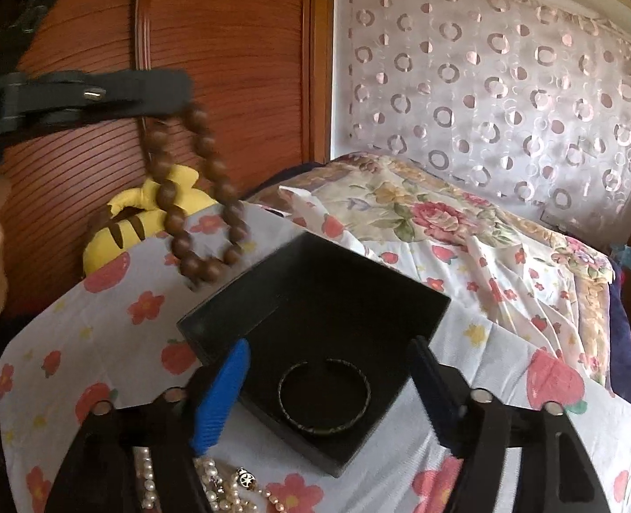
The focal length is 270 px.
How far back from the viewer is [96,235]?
0.468 metres

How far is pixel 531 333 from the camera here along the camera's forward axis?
432 millimetres

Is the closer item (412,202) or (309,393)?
(309,393)

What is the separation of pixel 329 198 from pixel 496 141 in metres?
1.310

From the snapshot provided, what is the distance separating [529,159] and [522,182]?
0.568 ft

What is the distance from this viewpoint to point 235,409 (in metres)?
0.160

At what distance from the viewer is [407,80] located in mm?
1512

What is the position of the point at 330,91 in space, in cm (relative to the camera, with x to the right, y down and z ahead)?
(10.5, -130.7, 187.0)

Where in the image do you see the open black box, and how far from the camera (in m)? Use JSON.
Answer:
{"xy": [329, 301], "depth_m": 0.222}

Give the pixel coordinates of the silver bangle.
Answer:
(324, 398)

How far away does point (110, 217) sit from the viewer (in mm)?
486

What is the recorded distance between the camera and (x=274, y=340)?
0.199 m

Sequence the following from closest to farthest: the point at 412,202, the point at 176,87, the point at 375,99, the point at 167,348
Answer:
1. the point at 176,87
2. the point at 167,348
3. the point at 412,202
4. the point at 375,99

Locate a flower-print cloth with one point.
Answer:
[87,327]

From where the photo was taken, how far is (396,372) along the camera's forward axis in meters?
0.173

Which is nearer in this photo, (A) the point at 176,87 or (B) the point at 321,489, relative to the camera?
(A) the point at 176,87

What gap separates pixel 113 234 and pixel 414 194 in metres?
1.021

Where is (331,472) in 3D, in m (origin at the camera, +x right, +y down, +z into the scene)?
(0.007, 0.115, 0.112)

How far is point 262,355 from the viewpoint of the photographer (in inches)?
7.45

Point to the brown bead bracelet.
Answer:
(197, 195)

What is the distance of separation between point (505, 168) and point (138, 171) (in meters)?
1.943
